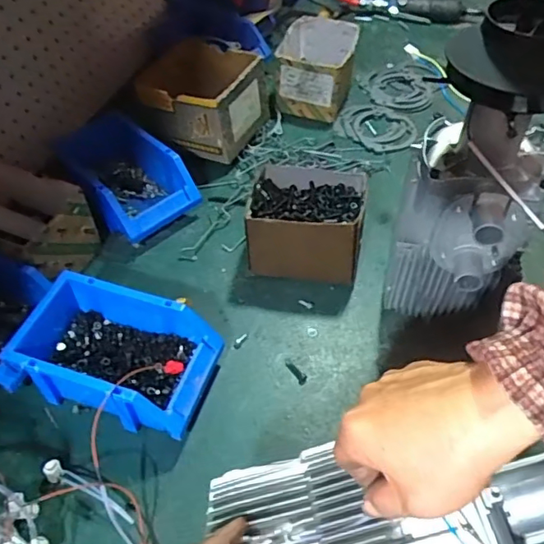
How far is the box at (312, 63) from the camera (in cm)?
89.2
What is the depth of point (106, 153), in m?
0.691
